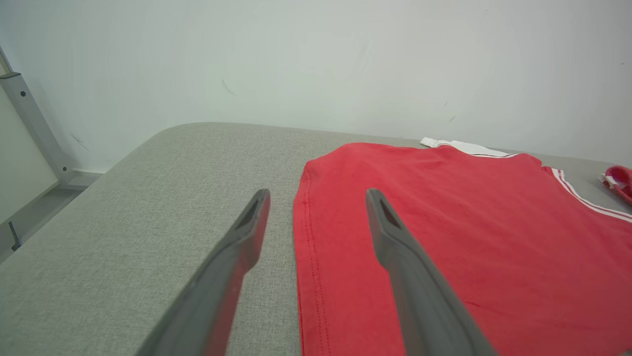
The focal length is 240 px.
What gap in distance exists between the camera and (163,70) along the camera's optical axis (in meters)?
0.55

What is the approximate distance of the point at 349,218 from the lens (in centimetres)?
24.7

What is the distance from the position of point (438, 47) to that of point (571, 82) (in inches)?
14.38

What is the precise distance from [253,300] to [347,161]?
0.604 feet

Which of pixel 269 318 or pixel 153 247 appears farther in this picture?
pixel 153 247

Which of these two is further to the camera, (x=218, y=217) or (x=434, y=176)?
(x=434, y=176)

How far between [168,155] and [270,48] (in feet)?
1.08

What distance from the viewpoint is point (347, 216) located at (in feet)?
0.82

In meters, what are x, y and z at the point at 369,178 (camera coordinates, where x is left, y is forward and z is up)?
(-0.068, 0.292, -0.010)

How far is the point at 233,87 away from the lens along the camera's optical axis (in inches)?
22.55

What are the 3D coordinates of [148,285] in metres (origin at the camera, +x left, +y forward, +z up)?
(0.130, 0.185, -0.091)

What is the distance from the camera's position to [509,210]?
27.3 centimetres

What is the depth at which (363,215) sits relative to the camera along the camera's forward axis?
25.1 cm

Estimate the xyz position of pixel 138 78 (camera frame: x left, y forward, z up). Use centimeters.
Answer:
(41.8, 56.1, 22.1)

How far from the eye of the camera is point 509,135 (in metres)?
0.63

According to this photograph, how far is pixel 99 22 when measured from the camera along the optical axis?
1.615 feet

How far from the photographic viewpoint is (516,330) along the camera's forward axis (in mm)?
173

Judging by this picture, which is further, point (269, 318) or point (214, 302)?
point (269, 318)

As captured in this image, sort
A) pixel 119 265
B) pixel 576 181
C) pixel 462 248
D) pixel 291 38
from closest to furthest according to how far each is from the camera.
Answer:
pixel 119 265 → pixel 462 248 → pixel 576 181 → pixel 291 38

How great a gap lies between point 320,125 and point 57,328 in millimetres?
558

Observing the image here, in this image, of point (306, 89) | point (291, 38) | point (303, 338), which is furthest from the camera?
point (306, 89)

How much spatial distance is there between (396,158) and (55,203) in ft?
3.05

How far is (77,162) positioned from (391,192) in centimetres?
92.4
